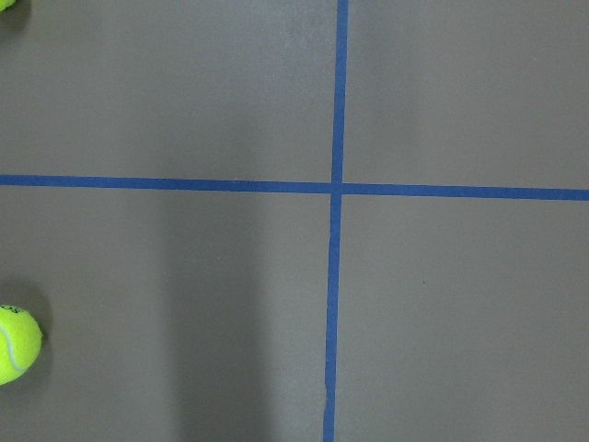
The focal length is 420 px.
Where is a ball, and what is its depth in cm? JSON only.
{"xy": [21, 333], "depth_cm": 35.8}
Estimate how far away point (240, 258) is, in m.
0.399
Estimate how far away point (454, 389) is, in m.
0.394
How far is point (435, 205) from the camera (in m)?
0.394
